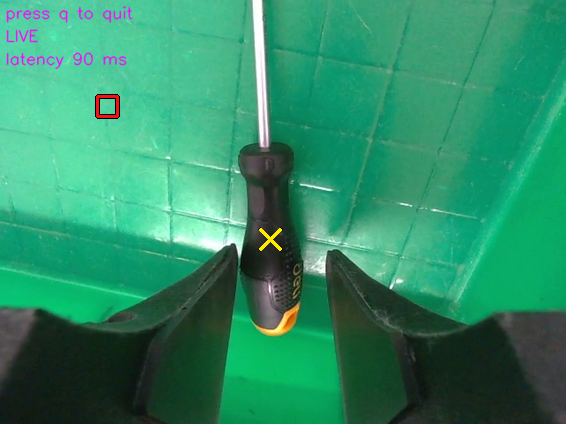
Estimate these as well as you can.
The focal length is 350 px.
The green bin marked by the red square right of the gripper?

nope

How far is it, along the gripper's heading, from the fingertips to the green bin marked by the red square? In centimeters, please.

4.3

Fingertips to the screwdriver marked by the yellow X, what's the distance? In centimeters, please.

1.6

